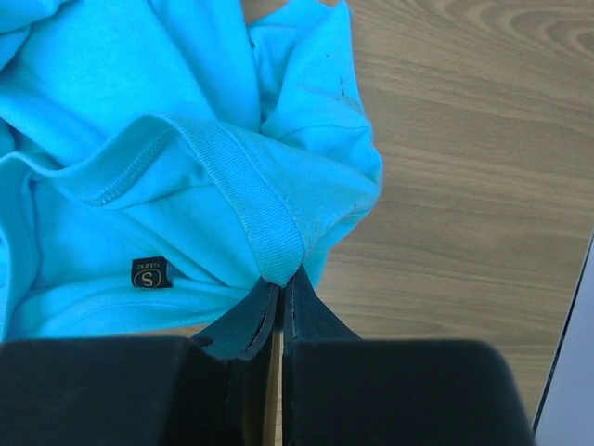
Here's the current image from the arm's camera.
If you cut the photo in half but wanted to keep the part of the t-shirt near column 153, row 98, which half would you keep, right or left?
left
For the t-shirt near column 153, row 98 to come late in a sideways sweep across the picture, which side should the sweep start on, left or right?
right
